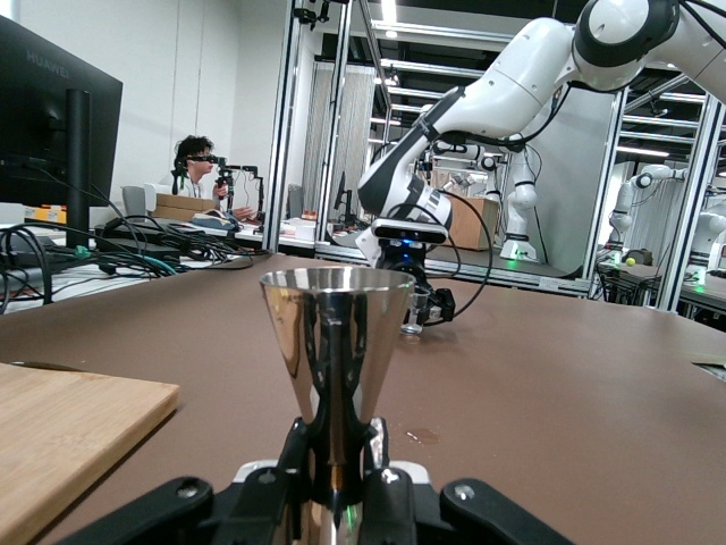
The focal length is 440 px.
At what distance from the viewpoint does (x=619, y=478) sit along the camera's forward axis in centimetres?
32.8

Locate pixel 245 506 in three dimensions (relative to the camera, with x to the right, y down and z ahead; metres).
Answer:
(-0.028, 0.054, 0.102)

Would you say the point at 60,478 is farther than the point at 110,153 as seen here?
No

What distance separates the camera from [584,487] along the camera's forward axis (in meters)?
0.310

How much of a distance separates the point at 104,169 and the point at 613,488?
1.200 metres

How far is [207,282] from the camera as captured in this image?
33.33 inches

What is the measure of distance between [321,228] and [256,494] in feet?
6.391

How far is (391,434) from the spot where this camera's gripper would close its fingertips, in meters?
0.201

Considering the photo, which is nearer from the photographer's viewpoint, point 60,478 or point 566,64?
point 60,478

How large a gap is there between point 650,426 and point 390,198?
436 millimetres

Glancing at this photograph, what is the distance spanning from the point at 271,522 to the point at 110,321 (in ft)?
1.740

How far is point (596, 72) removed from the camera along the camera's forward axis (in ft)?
2.016

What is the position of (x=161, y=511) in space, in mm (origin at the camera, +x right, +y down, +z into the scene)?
(-48, 54, 101)

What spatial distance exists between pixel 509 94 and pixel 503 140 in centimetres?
7.2

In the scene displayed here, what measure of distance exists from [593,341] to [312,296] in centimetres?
78.6

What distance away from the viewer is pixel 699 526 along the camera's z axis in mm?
285

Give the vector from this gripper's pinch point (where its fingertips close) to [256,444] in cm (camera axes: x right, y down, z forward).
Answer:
(-6.8, 5.7, 14.9)

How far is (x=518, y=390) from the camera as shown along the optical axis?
0.487m

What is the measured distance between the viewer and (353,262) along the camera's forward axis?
1932 mm

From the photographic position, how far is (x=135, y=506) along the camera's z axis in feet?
0.339

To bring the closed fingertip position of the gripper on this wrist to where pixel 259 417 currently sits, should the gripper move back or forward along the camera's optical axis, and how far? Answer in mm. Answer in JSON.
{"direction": "forward", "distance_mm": 188}

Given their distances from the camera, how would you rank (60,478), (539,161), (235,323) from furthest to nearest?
(539,161)
(235,323)
(60,478)

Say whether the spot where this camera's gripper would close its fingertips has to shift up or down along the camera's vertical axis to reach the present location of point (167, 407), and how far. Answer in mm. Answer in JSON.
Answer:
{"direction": "down", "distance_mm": 35}

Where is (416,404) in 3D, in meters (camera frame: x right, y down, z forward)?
(0.047, 0.121, 0.415)

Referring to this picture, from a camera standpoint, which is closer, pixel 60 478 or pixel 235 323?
pixel 60 478

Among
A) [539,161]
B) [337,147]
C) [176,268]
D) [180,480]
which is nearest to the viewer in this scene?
[180,480]

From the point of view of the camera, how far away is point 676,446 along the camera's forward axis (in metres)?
0.396
